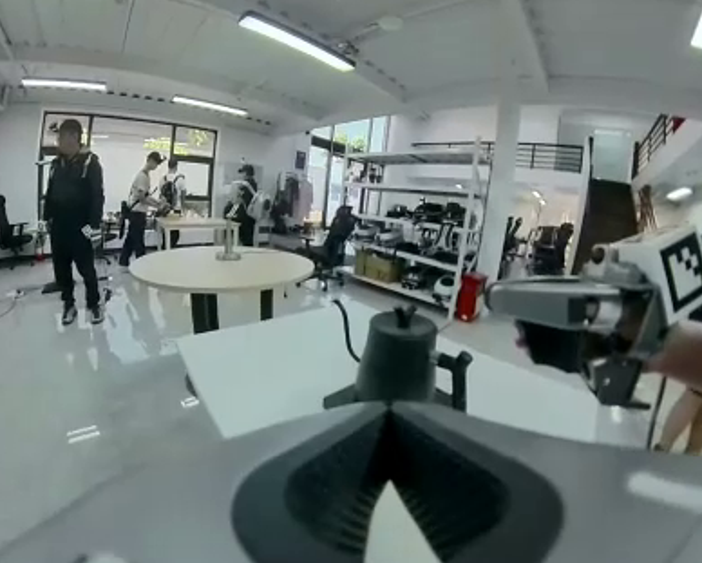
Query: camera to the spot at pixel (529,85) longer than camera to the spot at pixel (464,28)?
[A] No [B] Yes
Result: [B] Yes
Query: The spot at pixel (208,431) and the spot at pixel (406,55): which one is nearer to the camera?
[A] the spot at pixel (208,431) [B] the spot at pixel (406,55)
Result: [A] the spot at pixel (208,431)
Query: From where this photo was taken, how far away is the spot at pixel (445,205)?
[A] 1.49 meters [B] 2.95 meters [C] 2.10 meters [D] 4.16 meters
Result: [B] 2.95 meters
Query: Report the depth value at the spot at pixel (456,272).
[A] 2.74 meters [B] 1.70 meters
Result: [A] 2.74 meters
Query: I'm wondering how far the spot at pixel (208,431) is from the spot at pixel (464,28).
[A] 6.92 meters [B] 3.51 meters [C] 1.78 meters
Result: [B] 3.51 meters
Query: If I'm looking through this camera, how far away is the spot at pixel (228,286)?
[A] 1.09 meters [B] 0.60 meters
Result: [A] 1.09 meters
